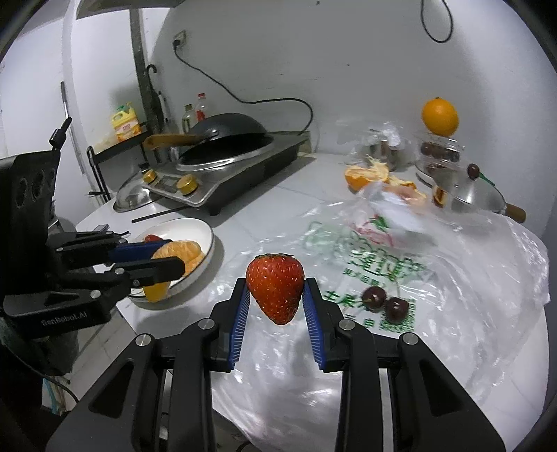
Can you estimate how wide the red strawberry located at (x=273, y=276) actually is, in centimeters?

The physical width of the red strawberry located at (x=273, y=276) comes out to 2.9 centimeters.

